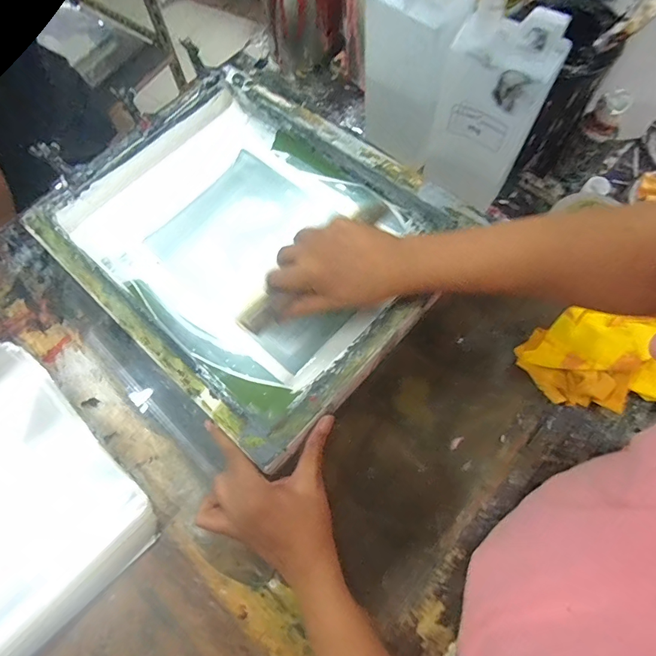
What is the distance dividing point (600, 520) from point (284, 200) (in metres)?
0.468

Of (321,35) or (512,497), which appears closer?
(512,497)

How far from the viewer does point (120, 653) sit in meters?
0.389

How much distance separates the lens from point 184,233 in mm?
542

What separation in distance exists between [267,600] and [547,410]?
34.1 centimetres

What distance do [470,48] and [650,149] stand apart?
346mm

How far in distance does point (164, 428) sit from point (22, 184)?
525 mm

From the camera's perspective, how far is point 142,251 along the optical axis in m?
0.534

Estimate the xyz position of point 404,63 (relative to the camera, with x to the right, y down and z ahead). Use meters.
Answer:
(0.080, -0.277, 0.438)

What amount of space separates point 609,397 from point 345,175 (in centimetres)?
39.5

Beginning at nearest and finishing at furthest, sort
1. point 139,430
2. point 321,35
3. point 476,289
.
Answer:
point 476,289, point 139,430, point 321,35

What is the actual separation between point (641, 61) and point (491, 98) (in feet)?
0.635

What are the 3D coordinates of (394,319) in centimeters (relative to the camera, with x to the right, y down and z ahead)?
(6.7, -0.8, 41.9)

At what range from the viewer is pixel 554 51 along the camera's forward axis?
36.4 cm

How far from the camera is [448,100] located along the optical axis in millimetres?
430

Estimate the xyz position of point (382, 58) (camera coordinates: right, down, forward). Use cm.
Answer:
(5.9, -29.3, 45.5)

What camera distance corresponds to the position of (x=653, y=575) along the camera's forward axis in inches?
8.38

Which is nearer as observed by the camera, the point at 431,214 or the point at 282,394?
the point at 282,394

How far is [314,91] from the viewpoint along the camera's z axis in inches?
24.62

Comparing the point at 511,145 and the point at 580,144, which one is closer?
the point at 511,145

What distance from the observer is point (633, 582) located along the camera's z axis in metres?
0.220

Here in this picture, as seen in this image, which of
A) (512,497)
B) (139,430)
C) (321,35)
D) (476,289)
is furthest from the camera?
(321,35)

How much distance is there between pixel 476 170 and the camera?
479 mm
